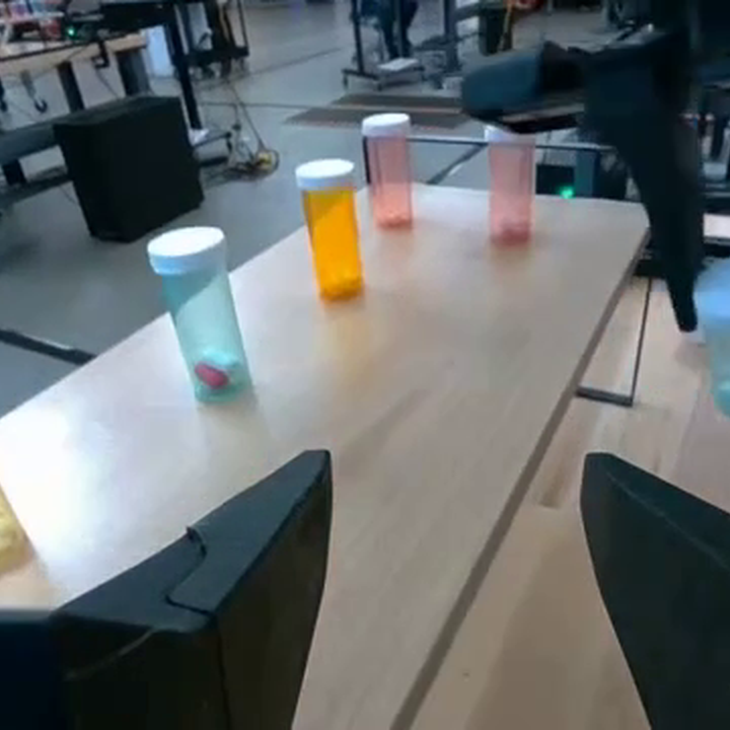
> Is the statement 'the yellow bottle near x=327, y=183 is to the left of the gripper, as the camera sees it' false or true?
true
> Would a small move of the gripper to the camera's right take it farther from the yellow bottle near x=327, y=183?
yes
